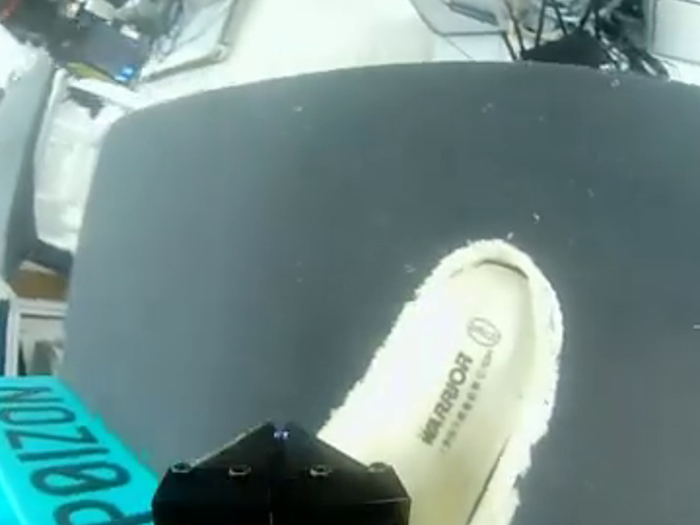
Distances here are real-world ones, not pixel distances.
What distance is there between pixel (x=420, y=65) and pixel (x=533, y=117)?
8.7 cm

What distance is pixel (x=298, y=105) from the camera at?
30.4 cm

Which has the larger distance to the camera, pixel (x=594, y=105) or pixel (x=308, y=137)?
Pixel (x=308, y=137)

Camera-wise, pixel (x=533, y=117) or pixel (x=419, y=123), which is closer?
Pixel (x=533, y=117)

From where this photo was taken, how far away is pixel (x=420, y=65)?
25.7 cm

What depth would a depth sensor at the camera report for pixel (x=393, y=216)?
25.2 cm

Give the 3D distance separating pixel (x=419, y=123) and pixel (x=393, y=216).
6.3 cm

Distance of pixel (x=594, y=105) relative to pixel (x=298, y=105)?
21.4 cm

